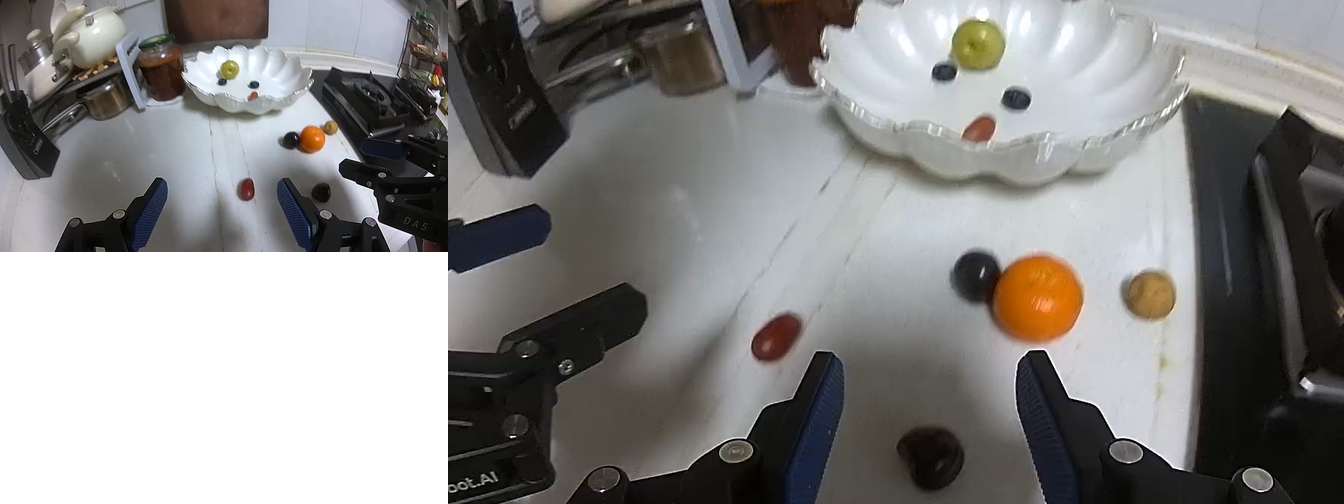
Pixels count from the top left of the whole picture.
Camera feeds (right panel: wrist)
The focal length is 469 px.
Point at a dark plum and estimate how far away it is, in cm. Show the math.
Location: (975, 275)
Opposite edges: (966, 301), (983, 250)
Size in pixels = √((983 − 966)² + (301 − 250)²) = 54 px
Real size ≈ 2.9 cm
Distance from the camera = focal length × real size ÷ size in pixels = 469 × 2.9 ÷ 54 = 25.2 cm
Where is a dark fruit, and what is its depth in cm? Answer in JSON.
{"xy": [930, 457], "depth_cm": 17.5}
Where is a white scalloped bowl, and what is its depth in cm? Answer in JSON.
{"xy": [1097, 71], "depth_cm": 38.1}
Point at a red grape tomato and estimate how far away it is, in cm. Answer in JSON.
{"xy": [775, 337], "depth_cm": 22.8}
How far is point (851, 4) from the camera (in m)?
0.38
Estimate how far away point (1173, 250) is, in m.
0.26
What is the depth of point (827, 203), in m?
0.32
